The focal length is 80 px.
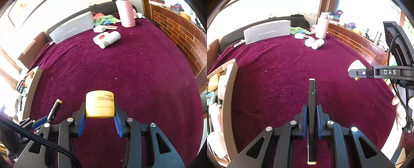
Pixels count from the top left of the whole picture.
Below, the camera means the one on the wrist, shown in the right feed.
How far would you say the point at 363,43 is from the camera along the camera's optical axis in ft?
2.175

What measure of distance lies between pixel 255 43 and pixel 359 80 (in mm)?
514

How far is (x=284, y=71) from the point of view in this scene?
19.9cm

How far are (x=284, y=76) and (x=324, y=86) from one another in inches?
3.98

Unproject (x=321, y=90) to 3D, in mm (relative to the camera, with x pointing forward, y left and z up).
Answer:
(178, -24, -7)

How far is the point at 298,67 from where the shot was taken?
216 mm

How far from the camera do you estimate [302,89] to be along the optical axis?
0.560ft

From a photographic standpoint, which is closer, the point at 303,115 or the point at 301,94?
the point at 303,115

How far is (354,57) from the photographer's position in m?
0.327

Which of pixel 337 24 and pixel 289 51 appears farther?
pixel 337 24

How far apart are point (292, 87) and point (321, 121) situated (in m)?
0.113

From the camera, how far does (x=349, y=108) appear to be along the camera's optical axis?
0.512ft

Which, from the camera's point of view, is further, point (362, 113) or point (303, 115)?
point (362, 113)

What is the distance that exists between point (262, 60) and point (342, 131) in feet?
0.909

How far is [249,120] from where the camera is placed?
10.6 centimetres

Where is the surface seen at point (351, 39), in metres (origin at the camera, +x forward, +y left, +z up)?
(0.773, -0.512, 0.609)

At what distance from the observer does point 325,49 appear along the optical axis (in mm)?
325

